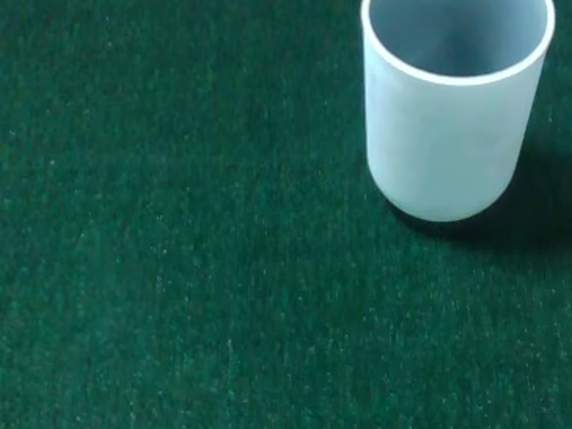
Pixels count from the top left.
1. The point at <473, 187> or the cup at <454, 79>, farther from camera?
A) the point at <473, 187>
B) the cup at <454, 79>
A) the point at <473, 187>
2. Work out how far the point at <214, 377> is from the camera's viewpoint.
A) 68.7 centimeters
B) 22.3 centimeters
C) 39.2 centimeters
C) 39.2 centimeters
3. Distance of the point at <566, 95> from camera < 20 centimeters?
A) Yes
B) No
B) No
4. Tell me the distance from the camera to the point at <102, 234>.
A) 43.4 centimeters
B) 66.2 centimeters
A) 43.4 centimeters
